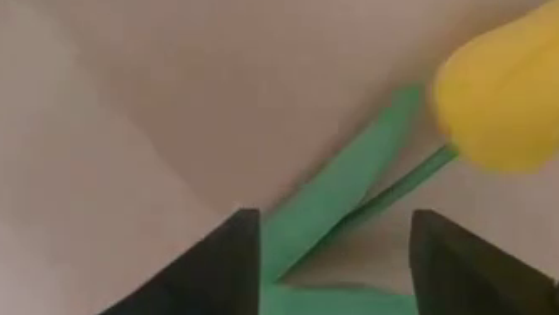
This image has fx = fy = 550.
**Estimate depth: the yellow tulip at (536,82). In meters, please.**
0.113

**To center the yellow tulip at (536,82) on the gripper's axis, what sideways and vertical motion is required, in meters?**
right: 0.042 and up: 0.027

